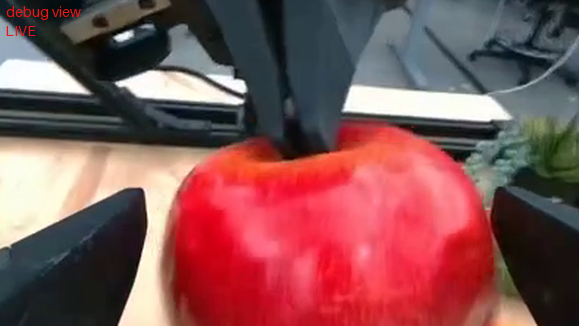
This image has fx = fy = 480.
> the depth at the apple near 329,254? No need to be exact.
around 8 cm
